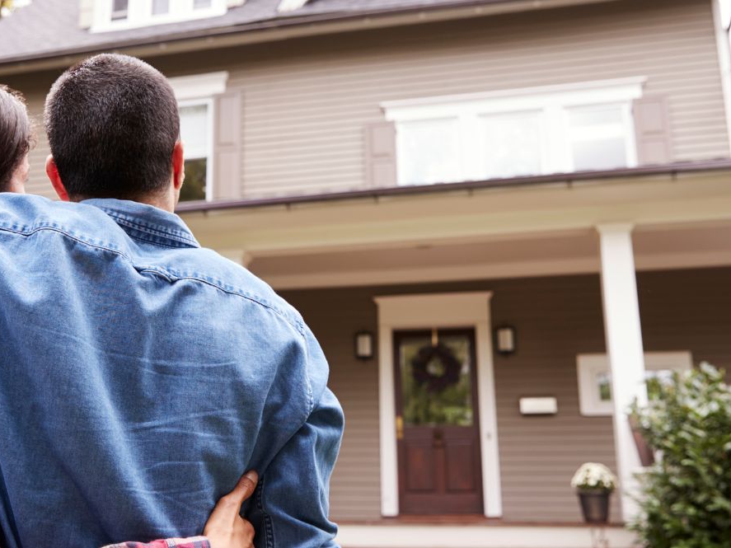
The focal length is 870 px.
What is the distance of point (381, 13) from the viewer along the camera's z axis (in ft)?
29.4

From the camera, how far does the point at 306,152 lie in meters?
9.23

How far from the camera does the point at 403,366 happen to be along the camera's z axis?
9272mm

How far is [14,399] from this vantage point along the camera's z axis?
861 millimetres

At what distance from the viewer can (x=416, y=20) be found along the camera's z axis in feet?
29.9

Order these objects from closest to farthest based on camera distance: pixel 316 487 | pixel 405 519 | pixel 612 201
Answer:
pixel 316 487, pixel 612 201, pixel 405 519

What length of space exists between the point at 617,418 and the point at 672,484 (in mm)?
1007

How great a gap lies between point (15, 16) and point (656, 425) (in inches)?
359

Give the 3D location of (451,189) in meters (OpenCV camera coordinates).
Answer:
(0.63, -0.63, 6.65)

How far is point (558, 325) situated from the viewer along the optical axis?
9001 millimetres

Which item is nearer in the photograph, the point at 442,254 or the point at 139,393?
the point at 139,393

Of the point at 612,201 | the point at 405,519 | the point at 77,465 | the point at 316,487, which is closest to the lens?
the point at 77,465

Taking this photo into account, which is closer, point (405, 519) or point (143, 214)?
point (143, 214)

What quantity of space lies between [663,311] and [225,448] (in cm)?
851

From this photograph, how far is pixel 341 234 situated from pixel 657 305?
3480mm

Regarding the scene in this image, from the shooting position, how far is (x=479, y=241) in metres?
7.48

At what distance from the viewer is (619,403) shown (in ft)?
21.9

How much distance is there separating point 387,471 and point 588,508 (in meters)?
2.30

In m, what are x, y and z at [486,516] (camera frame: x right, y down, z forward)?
(1.16, 2.35, 8.63)

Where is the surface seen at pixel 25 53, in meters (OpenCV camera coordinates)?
(-3.88, -2.54, 9.57)

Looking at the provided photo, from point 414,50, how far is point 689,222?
360 centimetres

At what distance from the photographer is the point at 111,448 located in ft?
2.85

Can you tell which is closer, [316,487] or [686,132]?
[316,487]
